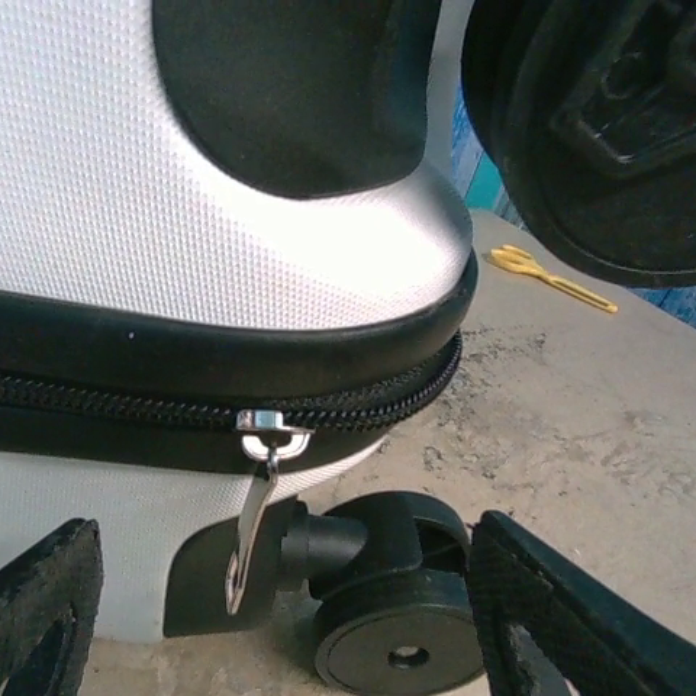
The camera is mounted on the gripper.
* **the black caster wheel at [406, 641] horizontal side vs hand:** right
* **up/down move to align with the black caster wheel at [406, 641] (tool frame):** down 79 mm
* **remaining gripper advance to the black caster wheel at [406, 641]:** 38 mm
